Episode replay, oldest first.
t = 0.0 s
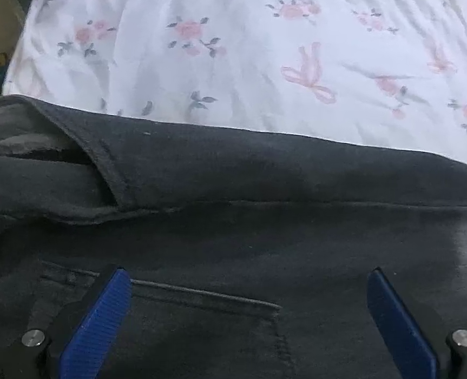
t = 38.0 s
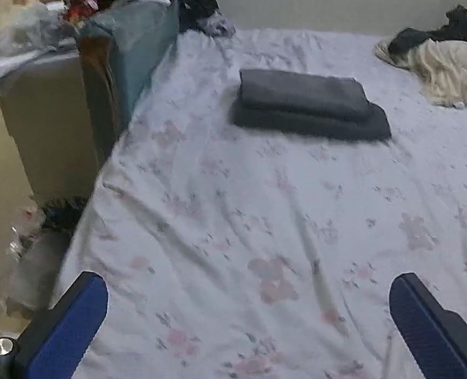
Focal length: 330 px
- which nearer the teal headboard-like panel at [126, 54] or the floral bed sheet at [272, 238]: floral bed sheet
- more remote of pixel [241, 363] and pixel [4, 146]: pixel [4, 146]
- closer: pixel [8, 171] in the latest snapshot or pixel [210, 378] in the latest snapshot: pixel [210, 378] in the latest snapshot
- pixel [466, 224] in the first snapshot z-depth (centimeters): 22.9
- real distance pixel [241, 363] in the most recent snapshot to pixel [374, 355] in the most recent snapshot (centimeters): 13.0
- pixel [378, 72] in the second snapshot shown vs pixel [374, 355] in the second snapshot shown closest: pixel [374, 355] in the second snapshot shown
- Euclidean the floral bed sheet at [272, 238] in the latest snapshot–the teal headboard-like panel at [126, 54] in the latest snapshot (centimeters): 40.5
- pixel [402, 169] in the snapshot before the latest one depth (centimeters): 21.8
